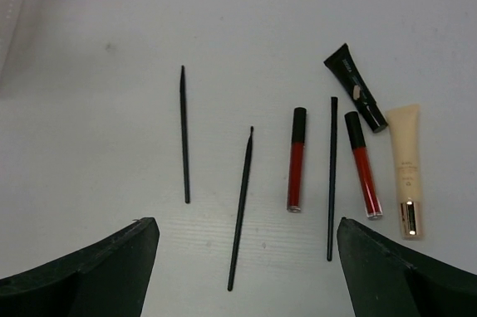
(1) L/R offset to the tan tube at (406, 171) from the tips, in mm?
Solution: 141 millimeters to the right.
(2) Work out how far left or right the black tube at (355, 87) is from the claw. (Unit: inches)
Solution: 4.1 inches to the right.
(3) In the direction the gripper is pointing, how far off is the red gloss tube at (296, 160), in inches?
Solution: 5.3 inches.
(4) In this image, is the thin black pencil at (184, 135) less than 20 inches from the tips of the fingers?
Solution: Yes.
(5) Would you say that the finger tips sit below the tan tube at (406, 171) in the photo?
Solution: Yes.
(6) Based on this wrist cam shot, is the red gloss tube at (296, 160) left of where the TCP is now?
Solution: No.
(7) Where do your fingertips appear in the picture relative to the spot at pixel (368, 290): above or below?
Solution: Above.
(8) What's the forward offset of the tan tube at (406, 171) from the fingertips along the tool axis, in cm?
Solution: 11.2 centimeters.
